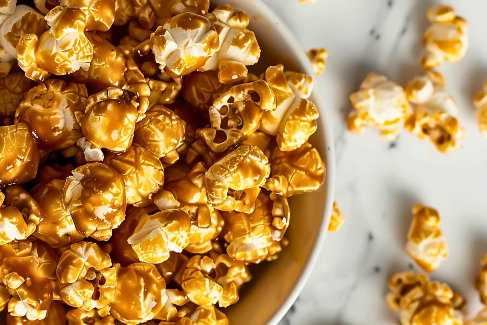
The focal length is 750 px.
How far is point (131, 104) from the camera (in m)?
0.226
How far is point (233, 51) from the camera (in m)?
0.245
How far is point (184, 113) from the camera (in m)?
0.251
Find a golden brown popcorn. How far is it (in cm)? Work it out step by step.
Pixel: (290, 108)
Edge pixels: (281, 64), (293, 149)
Size in the image = √((293 - 281)² + (149 - 64)²) = 86 px
Physical size ≈ 2.8 cm
Distance = focal length · physical size / size in the image = 750 · 2.8 / 86 = 24.4 cm
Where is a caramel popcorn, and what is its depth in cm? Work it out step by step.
Pixel: (433, 113)
Edge pixels: (418, 76), (449, 152)
Size in the image = √((449 - 418)² + (152 - 76)²) = 82 px
Physical size ≈ 3.4 cm
Distance = focal length · physical size / size in the image = 750 · 3.4 / 82 = 31.1 cm
